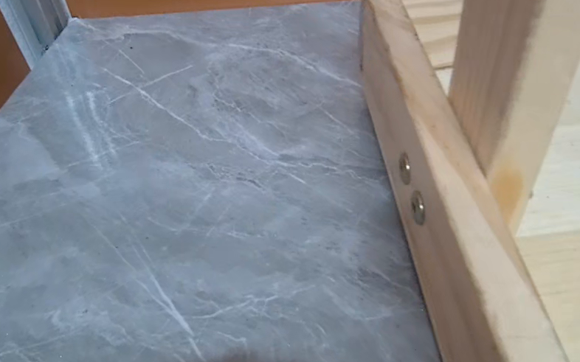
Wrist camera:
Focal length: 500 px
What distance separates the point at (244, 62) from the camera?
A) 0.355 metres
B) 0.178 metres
A
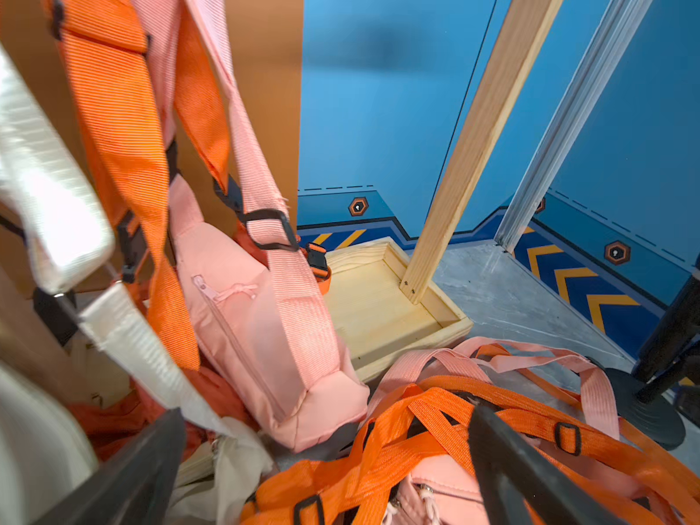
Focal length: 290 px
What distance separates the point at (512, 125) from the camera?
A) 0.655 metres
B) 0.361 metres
A
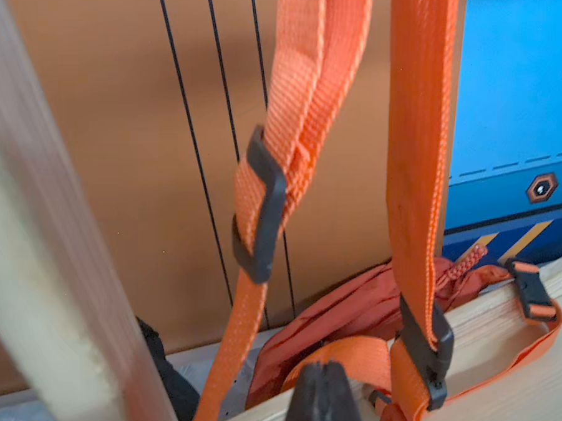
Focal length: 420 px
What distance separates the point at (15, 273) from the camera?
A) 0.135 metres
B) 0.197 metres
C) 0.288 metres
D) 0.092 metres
D
